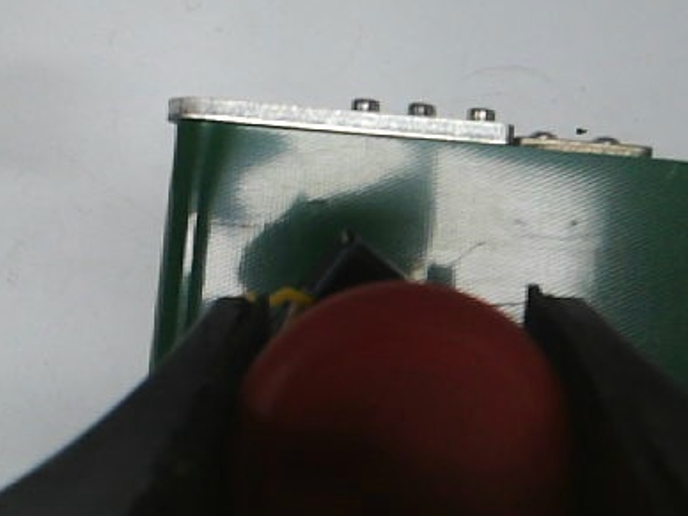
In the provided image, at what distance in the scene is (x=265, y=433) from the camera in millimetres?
102

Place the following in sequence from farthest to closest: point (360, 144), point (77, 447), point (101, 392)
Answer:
1. point (101, 392)
2. point (360, 144)
3. point (77, 447)

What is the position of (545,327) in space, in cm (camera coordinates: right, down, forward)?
(2.8, 0.9, 12.0)

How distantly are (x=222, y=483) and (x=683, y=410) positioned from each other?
0.167 feet

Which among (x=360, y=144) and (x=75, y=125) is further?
(x=75, y=125)

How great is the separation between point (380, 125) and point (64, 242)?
0.12m

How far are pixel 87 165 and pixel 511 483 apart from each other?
204 millimetres

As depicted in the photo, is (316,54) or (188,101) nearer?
(188,101)

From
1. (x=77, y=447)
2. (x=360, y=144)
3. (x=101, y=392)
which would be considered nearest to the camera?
(x=77, y=447)

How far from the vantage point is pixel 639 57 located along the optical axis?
0.885 feet

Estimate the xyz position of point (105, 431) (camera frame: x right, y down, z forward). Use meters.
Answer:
(-0.023, 0.016, 0.088)

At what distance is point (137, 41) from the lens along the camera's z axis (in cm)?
27.1

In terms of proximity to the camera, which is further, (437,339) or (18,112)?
(18,112)

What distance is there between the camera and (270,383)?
10.4 cm

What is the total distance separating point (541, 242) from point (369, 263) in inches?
2.04

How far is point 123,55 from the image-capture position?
0.27 metres

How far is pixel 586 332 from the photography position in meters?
0.11

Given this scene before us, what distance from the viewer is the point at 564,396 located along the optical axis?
0.11 metres

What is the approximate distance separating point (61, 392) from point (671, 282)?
0.18 metres

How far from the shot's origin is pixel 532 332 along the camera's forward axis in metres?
0.13

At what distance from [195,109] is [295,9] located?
0.283 ft

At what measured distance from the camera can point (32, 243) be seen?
0.888 ft

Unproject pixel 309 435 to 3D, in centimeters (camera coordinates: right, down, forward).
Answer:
(-0.4, 2.0, 10.1)
